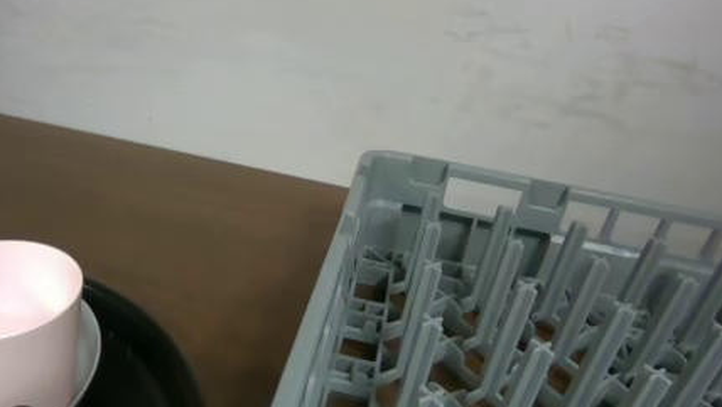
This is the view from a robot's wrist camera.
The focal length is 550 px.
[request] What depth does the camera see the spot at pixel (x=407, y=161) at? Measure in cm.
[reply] 45.9 centimeters
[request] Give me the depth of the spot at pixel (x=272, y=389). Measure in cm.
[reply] 33.4 centimeters
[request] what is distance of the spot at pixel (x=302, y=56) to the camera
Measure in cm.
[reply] 59.3 centimeters
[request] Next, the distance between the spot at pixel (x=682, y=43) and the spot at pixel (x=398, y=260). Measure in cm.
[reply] 33.6 centimeters
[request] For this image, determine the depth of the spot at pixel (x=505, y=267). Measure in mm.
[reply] 384 millimeters
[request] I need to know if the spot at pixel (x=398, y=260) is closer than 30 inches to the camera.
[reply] yes
